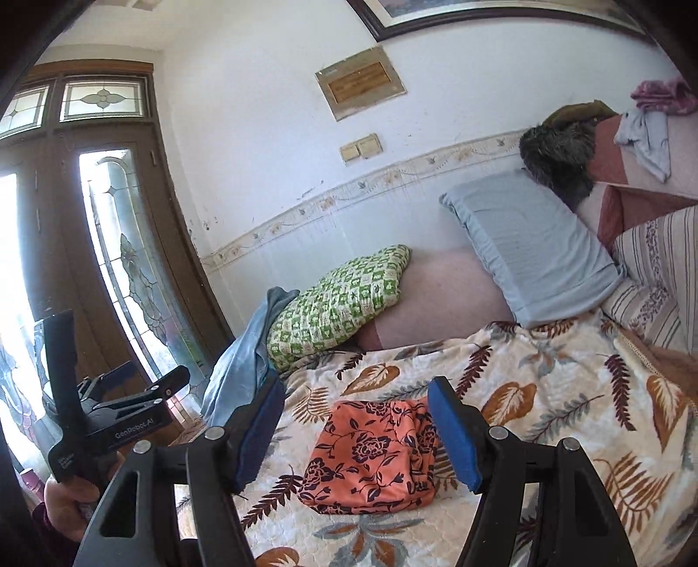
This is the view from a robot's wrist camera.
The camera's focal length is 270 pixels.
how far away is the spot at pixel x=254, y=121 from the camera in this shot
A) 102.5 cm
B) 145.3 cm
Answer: A
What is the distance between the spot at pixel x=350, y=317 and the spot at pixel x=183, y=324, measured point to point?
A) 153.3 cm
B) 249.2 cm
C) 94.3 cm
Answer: C
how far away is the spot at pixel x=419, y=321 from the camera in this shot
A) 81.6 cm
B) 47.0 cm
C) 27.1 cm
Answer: A
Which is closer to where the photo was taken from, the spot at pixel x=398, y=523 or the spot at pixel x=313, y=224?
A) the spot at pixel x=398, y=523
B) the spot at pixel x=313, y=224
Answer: A
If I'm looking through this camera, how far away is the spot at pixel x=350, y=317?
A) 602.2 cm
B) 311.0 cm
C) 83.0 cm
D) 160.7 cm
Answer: C
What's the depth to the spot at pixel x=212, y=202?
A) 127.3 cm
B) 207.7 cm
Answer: A
